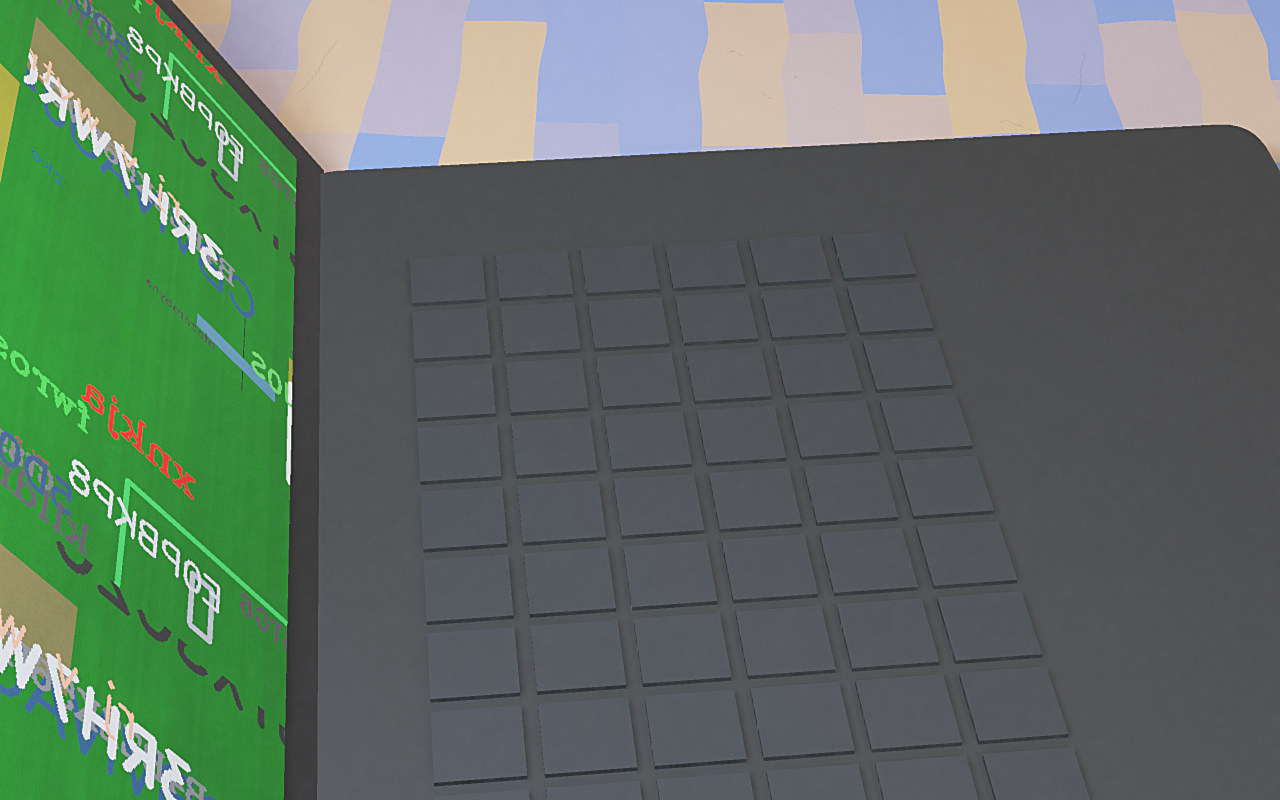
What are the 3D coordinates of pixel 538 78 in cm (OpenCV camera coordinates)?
(-2.6, -8.3, 56.7)

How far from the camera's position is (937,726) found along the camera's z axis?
386 millimetres

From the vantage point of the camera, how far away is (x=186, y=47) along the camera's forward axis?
0.476 m

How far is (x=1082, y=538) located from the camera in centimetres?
42.3

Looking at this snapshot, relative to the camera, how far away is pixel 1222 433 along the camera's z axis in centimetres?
44.7

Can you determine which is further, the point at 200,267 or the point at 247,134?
the point at 247,134

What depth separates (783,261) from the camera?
1.600 feet

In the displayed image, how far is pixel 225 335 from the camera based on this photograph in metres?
0.426

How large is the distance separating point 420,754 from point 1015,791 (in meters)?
0.103

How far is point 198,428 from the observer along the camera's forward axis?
397mm

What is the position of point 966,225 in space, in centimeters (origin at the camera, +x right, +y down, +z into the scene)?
(7.4, -4.0, 50.0)

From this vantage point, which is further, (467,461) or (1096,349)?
(1096,349)

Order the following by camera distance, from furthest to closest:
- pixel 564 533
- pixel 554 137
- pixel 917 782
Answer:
1. pixel 554 137
2. pixel 564 533
3. pixel 917 782

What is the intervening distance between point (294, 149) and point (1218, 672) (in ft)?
0.785

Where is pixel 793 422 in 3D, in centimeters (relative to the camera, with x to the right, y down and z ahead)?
(3.1, 0.5, 44.6)

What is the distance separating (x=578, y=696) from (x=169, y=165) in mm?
139

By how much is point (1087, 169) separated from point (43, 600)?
0.935ft

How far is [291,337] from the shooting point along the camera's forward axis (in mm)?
453

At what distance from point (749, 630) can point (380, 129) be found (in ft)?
0.662

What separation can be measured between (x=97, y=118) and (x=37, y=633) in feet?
0.437

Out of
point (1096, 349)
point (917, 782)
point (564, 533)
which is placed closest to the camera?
point (917, 782)

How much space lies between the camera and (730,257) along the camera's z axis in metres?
0.488

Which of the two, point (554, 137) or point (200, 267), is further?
point (554, 137)
